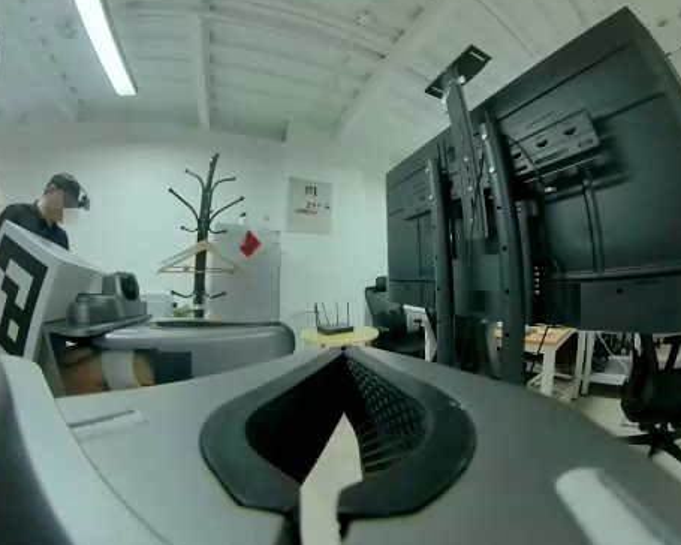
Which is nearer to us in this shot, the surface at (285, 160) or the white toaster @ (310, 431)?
Not in frame
Judging from the image, how far is the surface at (371, 282) from the surface at (386, 138)?
Approximately 1.85 m
For this image, is the camera closer to the surface at (341, 181) or not, when compared with the surface at (229, 282)?
No
Give the pixel coordinates of a coat rack.
(208, 220)
Please report the distance between the lens and the stand @ (476, 235).
Approximately 0.52 m
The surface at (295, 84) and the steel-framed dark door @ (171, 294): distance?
Steel-framed dark door not found
